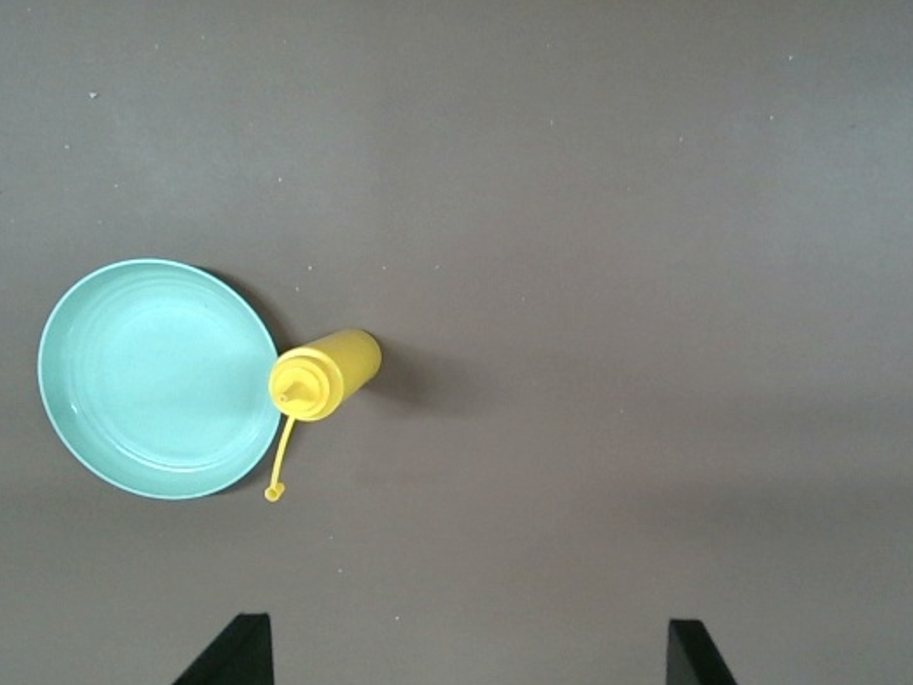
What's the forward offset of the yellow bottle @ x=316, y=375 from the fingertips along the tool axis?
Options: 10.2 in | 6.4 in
10.2 in
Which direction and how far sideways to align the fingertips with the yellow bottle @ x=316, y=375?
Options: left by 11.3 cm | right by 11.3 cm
left by 11.3 cm
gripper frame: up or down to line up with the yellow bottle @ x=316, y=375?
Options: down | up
up
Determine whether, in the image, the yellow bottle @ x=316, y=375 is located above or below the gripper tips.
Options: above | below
above
